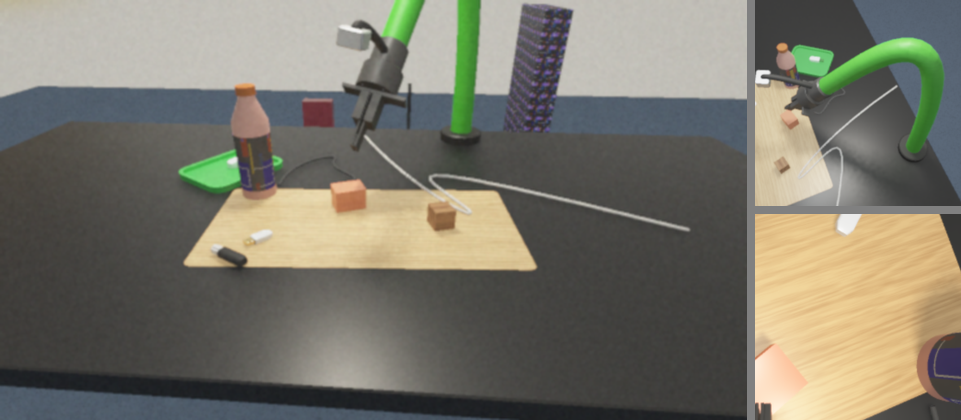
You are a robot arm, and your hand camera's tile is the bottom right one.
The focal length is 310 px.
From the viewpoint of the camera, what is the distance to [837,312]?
0.255 meters

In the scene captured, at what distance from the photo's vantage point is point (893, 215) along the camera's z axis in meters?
0.287

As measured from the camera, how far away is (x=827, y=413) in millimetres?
241

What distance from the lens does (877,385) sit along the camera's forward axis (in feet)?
0.856

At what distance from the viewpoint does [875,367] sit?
262mm
